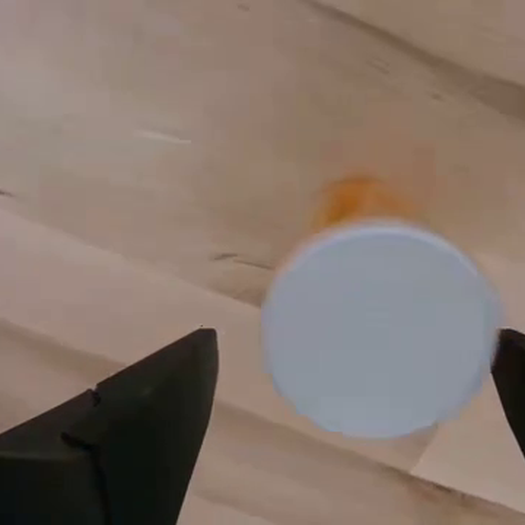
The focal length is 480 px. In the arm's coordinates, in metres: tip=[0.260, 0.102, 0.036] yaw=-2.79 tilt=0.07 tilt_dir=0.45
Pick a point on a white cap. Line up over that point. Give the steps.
White cap: at (379, 328)
Where the gripper would land: (362, 345)
Gap right in the picture ≈ 0.002 m
Gap up in the picture ≈ 0.015 m
Picture right, in the arm's axes = (cos(yaw), sin(yaw)) = (cos(-2.79), sin(-2.79)) = (-0.939, -0.344)
Picture up, in the arm's axes = (-sin(yaw), cos(yaw)) = (0.344, -0.939)
Move = gap right × picture right + gap up × picture up = 0.002 × (-0.939, -0.344) + 0.015 × (0.344, -0.939) = (0.003, -0.015) m
Goal = tip + move = (0.260, 0.102) + (0.003, -0.015) = (0.263, 0.087) m
Distance to move = √(0.003² + (-0.015)²) = 0.015 m
Lined up already (within 0.02 m)? 0.015 < 0.02, so yes
